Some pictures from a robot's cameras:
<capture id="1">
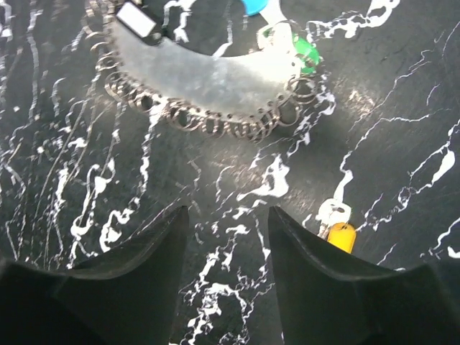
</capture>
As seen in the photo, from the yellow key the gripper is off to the left.
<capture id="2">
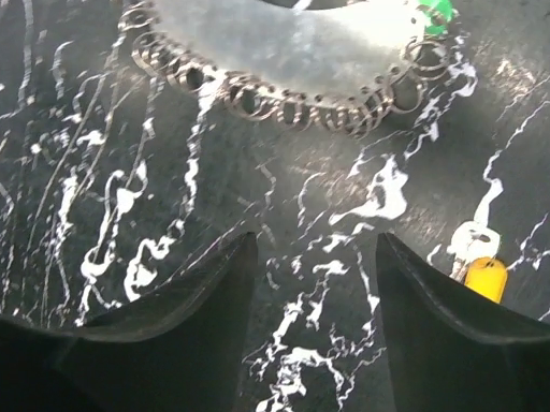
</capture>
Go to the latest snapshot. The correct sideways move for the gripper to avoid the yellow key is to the left.
